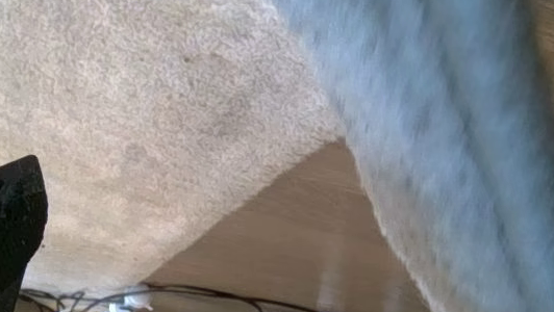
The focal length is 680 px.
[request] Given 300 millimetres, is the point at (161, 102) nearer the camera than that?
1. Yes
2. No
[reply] 2
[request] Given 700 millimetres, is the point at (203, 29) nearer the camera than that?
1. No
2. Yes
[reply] 2
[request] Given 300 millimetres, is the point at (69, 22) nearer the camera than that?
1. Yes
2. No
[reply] 2
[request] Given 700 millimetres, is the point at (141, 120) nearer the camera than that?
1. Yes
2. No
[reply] 1
